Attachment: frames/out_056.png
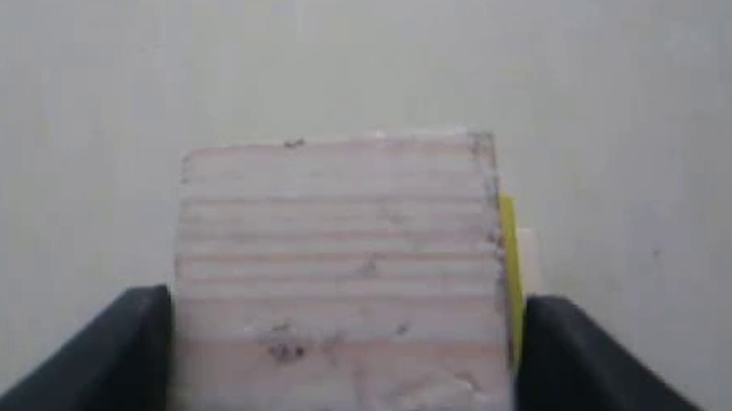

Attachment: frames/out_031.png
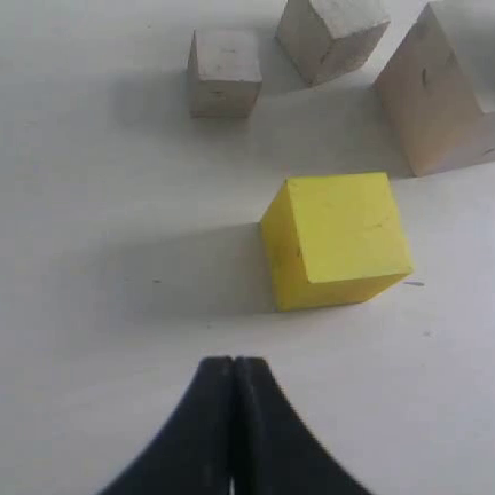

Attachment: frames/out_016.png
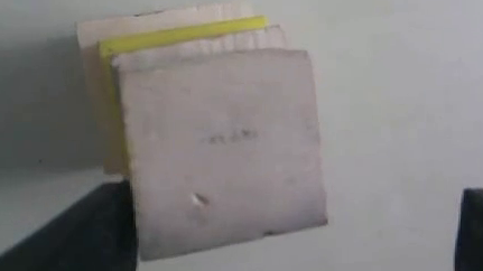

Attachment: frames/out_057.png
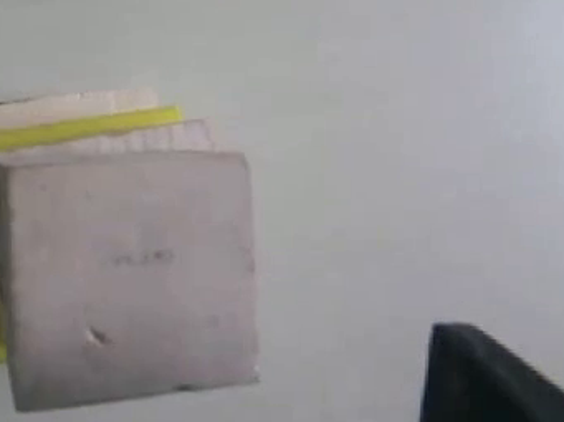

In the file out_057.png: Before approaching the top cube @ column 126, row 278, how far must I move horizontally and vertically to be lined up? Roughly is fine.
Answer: Left by 12 millimetres, up by 9 millimetres
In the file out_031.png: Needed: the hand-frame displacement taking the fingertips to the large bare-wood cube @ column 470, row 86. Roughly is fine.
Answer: Right by 133 millimetres, up by 45 millimetres, forward by 235 millimetres
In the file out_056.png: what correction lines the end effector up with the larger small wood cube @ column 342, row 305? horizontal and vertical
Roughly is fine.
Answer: Left by 2 millimetres, up by 9 millimetres
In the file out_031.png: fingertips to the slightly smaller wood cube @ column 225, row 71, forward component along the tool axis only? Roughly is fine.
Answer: 261 millimetres
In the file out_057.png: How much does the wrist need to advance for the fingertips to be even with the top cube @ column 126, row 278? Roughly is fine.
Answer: 13 millimetres
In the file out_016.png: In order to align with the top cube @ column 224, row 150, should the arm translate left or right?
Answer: Left
